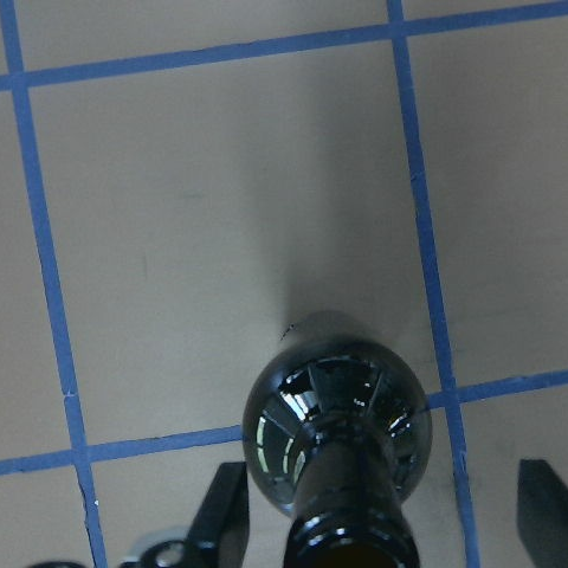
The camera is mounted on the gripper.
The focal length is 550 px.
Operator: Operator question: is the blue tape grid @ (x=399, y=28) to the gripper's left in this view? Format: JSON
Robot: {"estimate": false}
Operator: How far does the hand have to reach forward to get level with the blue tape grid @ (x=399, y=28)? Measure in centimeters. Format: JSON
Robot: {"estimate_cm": 21.1}
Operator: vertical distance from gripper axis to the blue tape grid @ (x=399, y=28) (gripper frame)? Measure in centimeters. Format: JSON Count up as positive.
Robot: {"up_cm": 20.1}
